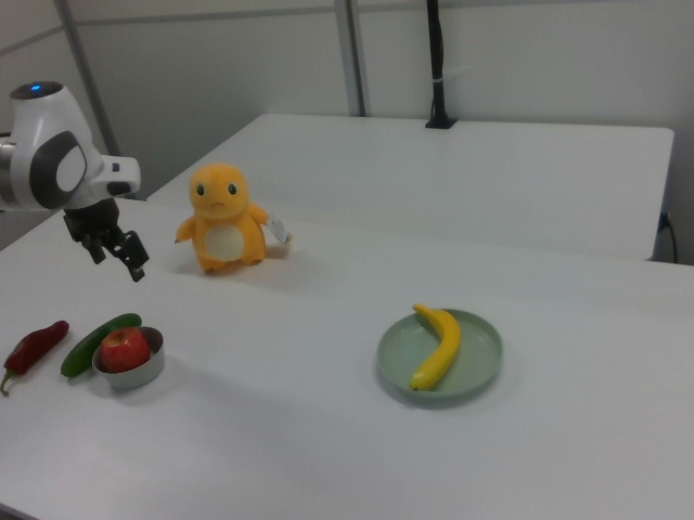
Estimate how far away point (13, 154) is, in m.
0.830
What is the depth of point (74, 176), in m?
0.878
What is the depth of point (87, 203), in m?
0.972
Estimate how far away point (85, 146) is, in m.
0.928
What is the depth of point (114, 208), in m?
1.026
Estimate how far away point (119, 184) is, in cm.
97.5
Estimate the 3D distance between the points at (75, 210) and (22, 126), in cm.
17.4
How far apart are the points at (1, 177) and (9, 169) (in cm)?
1.4
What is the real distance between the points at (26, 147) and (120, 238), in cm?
23.3
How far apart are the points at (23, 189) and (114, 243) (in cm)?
22.5
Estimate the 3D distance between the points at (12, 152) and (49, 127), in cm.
5.7
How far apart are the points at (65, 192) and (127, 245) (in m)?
0.177
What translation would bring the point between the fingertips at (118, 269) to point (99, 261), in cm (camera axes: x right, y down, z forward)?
-3.9, -1.3, 1.4
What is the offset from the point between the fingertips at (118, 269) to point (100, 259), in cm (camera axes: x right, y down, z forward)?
-3.7, -1.7, 1.4
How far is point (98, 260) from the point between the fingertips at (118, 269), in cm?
4.3
